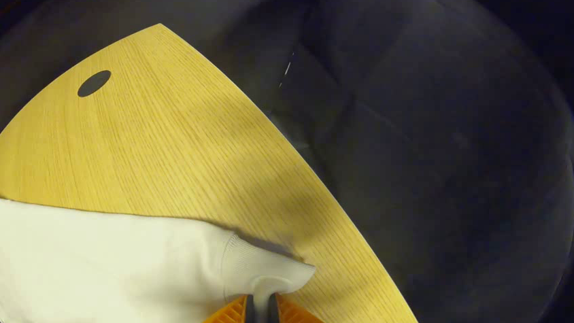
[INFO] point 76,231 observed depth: 0.12 metres.
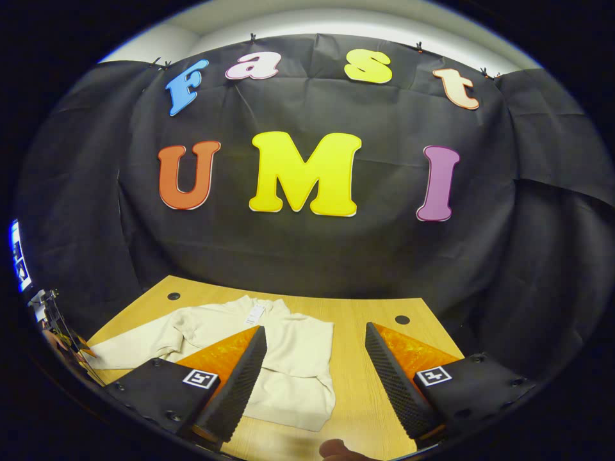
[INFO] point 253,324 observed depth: 0.58 metres.
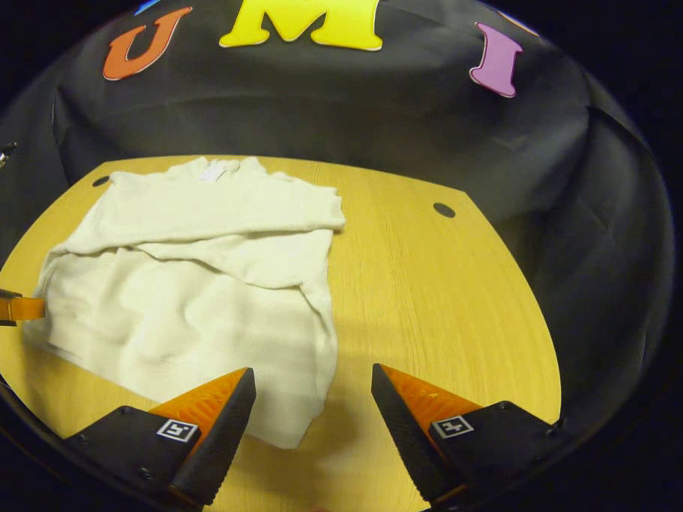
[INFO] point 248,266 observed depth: 0.28 metres.
